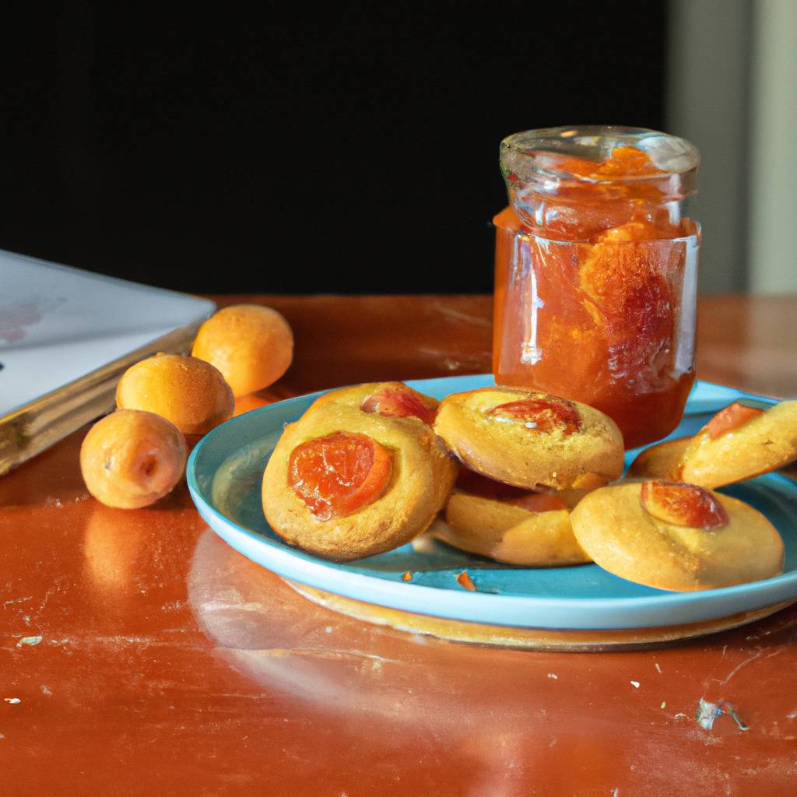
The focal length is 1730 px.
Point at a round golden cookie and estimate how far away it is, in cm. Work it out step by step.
Position in the image: (675, 542)
Edge pixels: (572, 525), (783, 557)
Size in pixels = sqrt((783 - 572)^2 + (557 - 525)^2) = 213 px
True size: about 6.0 cm
Distance from the camera = focal length * true size / size in pixels = 1730 * 6.0 / 213 = 48.7 cm
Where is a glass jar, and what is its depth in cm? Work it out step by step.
Position in the image: (600, 272)
Edge pixels: (584, 128), (626, 446)
Size in pixels = sqrt((626 - 584)^2 + (446 - 128)^2) = 321 px
True size: about 10.9 cm
Distance from the camera = focal length * true size / size in pixels = 1730 * 10.9 / 321 = 58.7 cm
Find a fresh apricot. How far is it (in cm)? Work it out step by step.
Position in the image: (177, 392)
Edge pixels: (120, 379), (233, 405)
Size in pixels = sqrt((233 - 120)^2 + (405 - 379)^2) = 116 px
True size: about 4.2 cm
Distance from the camera = focal length * true size / size in pixels = 1730 * 4.2 / 116 = 62.6 cm
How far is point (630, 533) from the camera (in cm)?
48.9
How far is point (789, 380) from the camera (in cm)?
74.0
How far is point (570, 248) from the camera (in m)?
0.58
